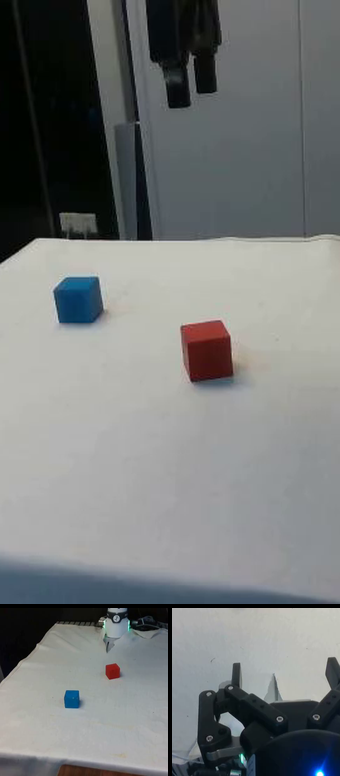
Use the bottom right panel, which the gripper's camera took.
Query: how much behind the surface at (333,616) is the surface at (253,683)
I need it in meters. Tell me briefly.
Result: About 0.111 m further away.
Query: Depth reading at the surface at (182,613) in meters? Tell me briefly.
Result: I'd say 0.513 m.
Query: Please compute the straight-line distance between the surface at (182,613) and the surface at (253,683). I need it in meters. Tell me briefly.
Result: 0.238 m
Query: Find the real distance, not the image one, between the surface at (203,630) and the surface at (301,624). I need it in meters. Tell me briefly.
Result: I get 0.213 m.
Query: Please estimate how far the surface at (243,646) lies from the surface at (286,627). I need it in meters. Tell me briefly.
Result: It's about 0.107 m.
Query: So how far away from us is the surface at (301,624) in this picture in meters? Tell me briefly.
Result: Somewhere near 0.537 m.
Query: quick q: the surface at (203,630) under 0.76 m from the cam? (Y/N)
Result: Y
